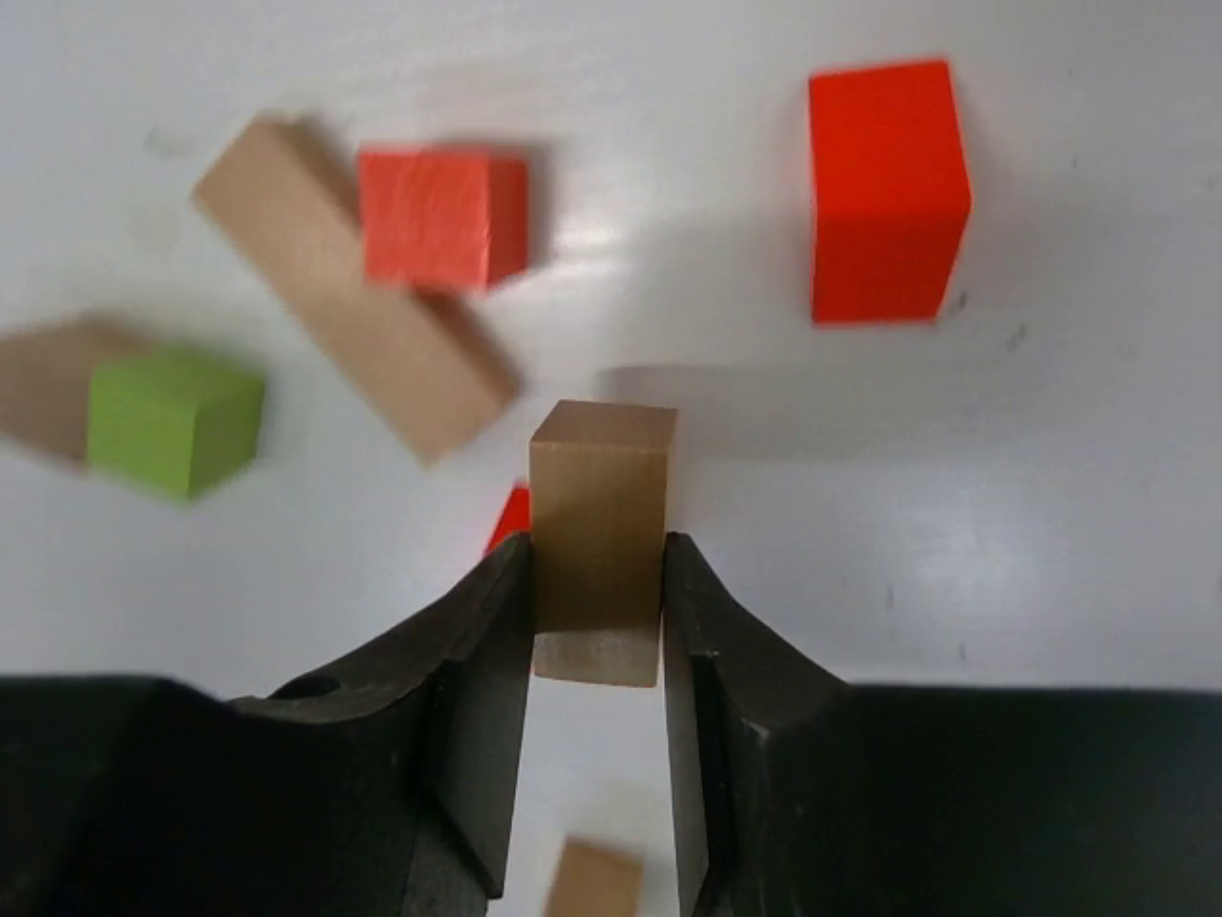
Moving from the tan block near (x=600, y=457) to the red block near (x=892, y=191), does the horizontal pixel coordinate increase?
Yes
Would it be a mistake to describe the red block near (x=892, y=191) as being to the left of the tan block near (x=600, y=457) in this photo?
Yes
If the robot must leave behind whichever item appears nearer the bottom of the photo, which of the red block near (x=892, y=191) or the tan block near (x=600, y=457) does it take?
The red block
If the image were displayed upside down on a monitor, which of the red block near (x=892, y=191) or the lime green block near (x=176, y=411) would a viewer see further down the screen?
The red block
